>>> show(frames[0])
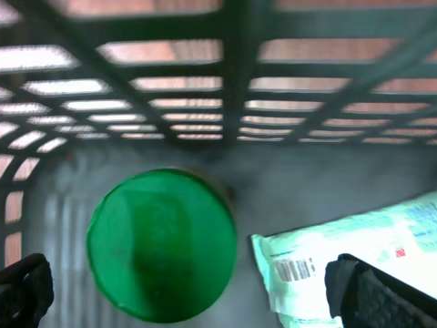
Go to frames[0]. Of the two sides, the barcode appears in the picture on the right.
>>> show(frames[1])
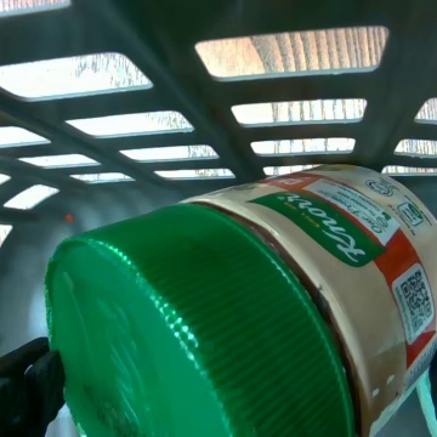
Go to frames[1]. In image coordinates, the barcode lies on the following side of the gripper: right.
